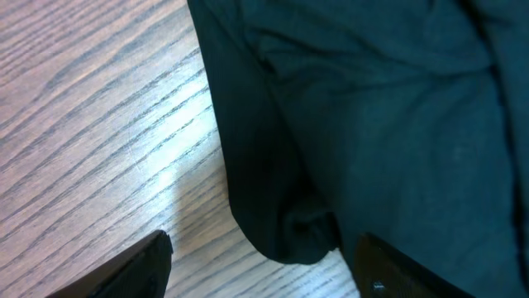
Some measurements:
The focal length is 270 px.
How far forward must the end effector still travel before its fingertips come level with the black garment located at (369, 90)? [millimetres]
64
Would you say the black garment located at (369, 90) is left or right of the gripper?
right
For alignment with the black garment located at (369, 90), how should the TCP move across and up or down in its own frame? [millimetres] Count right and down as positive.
54, -41
